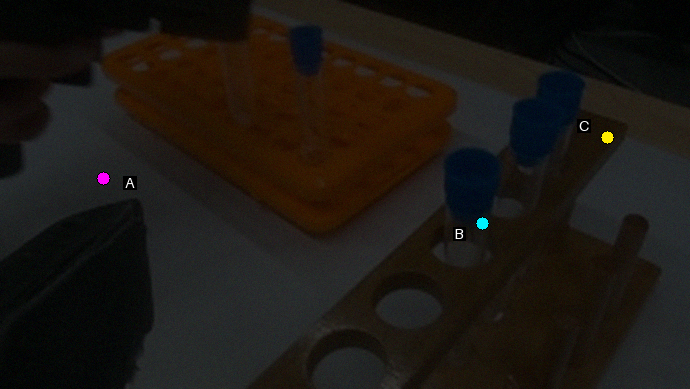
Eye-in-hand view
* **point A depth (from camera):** 39cm
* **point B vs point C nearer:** point B
